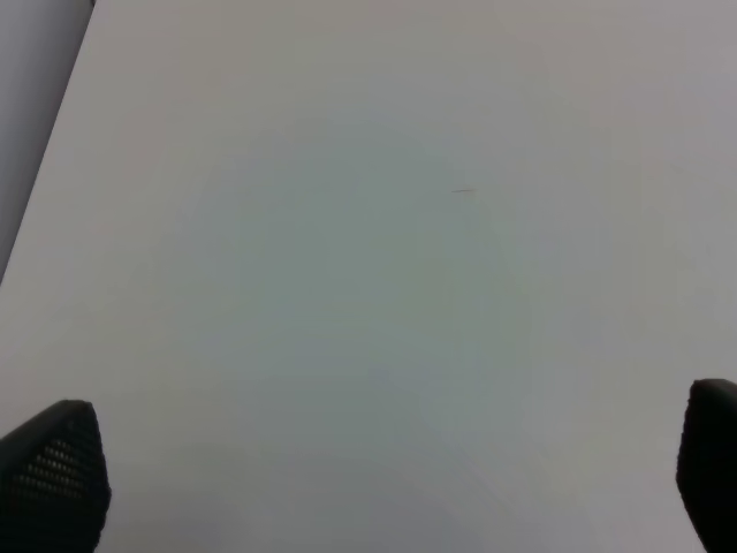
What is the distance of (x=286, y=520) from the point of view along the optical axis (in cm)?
35.1

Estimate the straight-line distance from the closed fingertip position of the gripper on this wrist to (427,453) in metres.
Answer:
0.251

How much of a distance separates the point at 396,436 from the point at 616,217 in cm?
19.1

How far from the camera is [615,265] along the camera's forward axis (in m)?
0.412

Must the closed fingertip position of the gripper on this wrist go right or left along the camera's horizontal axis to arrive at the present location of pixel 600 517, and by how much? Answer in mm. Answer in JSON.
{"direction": "right", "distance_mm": 105}

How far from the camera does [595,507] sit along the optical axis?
0.341m

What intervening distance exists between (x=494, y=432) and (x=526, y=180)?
171 millimetres

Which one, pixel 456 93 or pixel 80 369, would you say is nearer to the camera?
pixel 80 369

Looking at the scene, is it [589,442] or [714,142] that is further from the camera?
[714,142]

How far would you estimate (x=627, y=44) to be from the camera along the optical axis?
51.2cm

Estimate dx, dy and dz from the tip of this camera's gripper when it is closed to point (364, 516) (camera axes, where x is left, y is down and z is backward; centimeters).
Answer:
(0.7, 9.0, -22.8)

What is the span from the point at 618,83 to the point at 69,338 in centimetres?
39.5

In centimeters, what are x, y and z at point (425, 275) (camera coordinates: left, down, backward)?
(-3.2, -0.1, -41.9)

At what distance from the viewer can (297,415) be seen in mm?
379

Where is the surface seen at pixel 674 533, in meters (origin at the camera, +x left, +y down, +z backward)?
(-0.141, 0.120, -0.332)

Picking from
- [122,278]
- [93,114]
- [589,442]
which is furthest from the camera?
[93,114]

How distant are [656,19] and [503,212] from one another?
0.706 feet

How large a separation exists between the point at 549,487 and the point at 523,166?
0.680 feet

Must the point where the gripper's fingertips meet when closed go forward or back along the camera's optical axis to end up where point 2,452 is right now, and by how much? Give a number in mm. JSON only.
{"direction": "back", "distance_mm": 23}

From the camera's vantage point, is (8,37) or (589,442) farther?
(8,37)

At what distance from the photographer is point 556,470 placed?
0.352m

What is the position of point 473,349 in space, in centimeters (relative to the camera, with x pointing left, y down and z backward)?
(-5.7, 4.0, -39.1)

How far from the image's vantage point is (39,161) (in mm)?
526

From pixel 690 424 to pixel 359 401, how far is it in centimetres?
27.2

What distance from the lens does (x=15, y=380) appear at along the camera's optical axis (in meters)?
0.405

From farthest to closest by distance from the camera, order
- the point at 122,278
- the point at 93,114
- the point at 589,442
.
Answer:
the point at 93,114, the point at 122,278, the point at 589,442

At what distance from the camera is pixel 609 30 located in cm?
52.0
